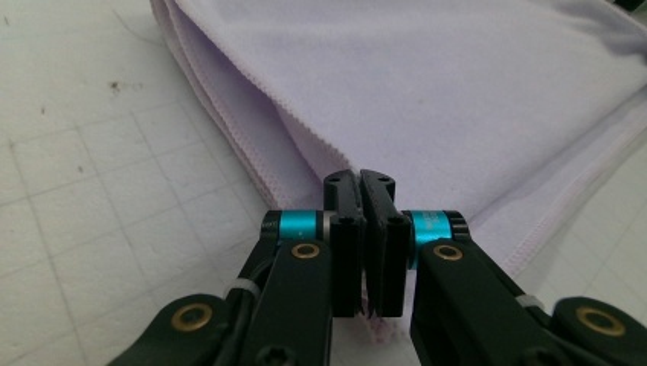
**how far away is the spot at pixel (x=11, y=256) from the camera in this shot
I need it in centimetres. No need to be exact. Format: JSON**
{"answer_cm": 10}

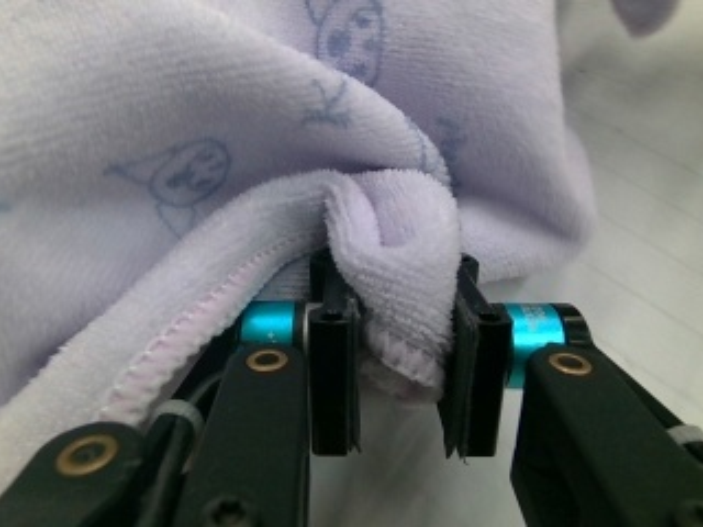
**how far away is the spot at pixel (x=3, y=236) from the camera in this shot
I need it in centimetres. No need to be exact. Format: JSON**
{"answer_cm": 8}

